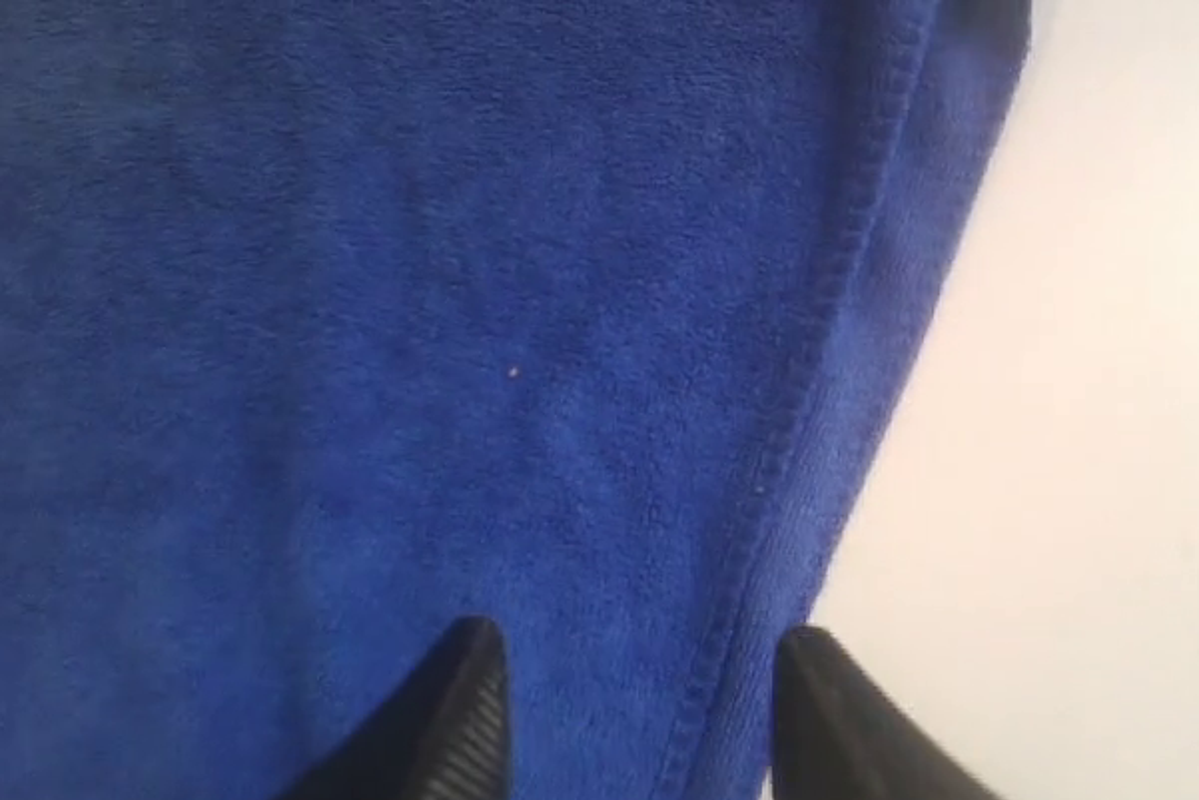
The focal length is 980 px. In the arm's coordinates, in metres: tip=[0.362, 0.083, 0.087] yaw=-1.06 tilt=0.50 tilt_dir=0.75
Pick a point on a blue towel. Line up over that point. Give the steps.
Blue towel: pixel (419, 314)
Going straight down, the gripper lands at: (674, 648)
Offset right in the image ≈ -0.055 m
Offset up in the image ≈ 0.069 m
Image right, in the arm's axes = (cos(yaw), sin(yaw)) = (cos(-1.06), sin(-1.06)) = (0.489, -0.872)
Image up, in the arm's axes = (-sin(yaw), cos(yaw)) = (0.872, 0.489)
Move = offset right * image right + offset up * image up = -0.055 * (0.489, -0.872) + 0.069 * (0.872, 0.489) = (0.033, 0.082) m
New position = tip + move = (0.362, 0.083) + (0.033, 0.082) = (0.395, 0.165) m
Length of the move = sqrt(0.033^2 + 0.082^2) = 0.088 m
Lined up to begin with (within 0.02 m)? 0.088 >= 0.02, so no
